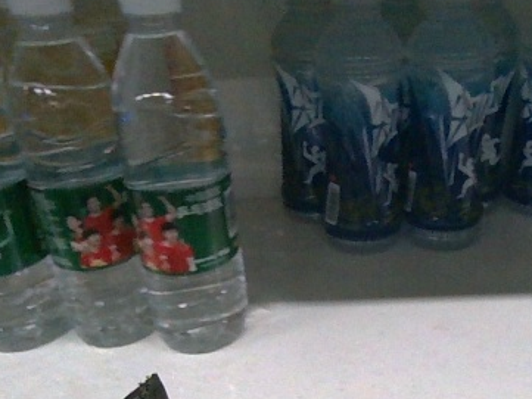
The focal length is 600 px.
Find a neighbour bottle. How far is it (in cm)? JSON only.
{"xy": [162, 93], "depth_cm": 31.6}
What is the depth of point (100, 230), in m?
0.355
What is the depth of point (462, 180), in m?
0.481
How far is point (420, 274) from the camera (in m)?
0.479
